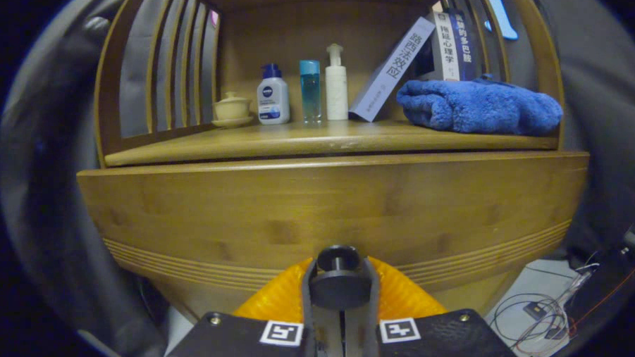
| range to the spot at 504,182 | 147 millimetres |
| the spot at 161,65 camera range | 271 millimetres |
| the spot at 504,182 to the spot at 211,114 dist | 532 millimetres |
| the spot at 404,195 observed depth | 156 millimetres |
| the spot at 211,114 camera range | 461 millimetres |
